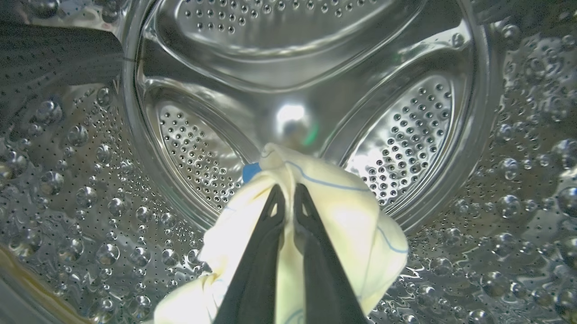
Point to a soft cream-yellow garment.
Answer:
[343,211]

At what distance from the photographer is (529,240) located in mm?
250

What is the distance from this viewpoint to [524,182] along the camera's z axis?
0.25 meters

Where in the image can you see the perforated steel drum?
(405,135)

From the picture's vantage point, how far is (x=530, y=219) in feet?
0.83

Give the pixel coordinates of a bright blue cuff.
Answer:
[250,171]

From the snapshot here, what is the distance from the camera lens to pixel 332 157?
1.104 ft
